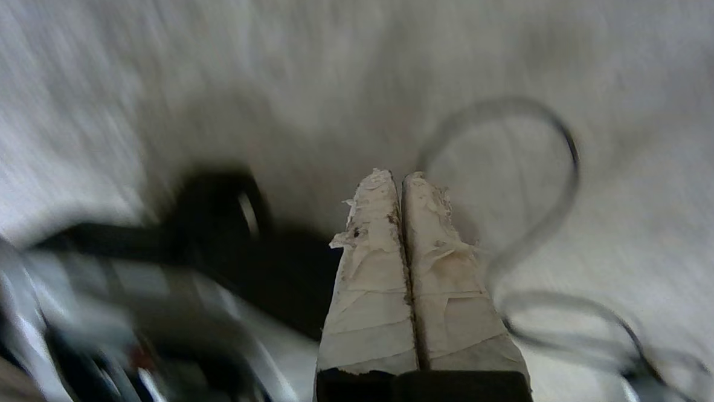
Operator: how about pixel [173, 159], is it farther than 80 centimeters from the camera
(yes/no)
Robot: no
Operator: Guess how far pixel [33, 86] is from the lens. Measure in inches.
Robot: 23.4
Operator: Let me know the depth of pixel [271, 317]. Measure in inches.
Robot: 13.5
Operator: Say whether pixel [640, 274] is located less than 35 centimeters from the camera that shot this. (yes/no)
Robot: no
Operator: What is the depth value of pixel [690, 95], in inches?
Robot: 15.1
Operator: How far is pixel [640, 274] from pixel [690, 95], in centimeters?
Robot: 22.9
